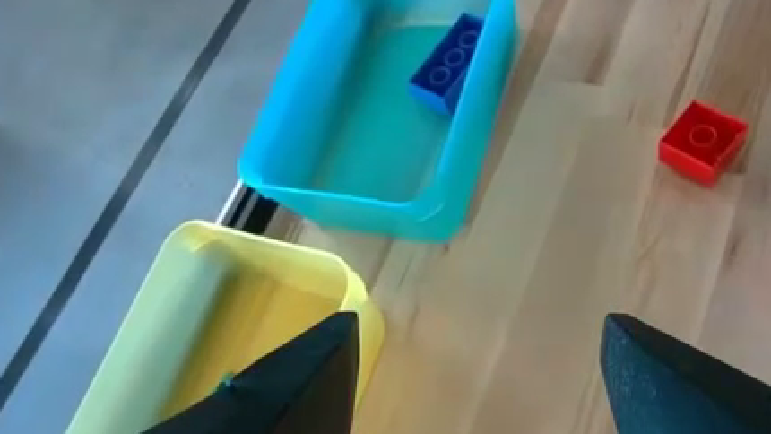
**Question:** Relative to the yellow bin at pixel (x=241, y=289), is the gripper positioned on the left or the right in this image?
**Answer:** right

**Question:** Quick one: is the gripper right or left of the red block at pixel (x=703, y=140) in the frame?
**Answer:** left

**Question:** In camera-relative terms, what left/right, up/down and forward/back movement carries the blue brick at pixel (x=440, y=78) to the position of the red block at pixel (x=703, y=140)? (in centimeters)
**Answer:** right: 13.7 centimetres, then down: 5.1 centimetres, then back: 6.5 centimetres

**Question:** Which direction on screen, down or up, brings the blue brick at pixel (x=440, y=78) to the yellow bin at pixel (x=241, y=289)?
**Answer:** down

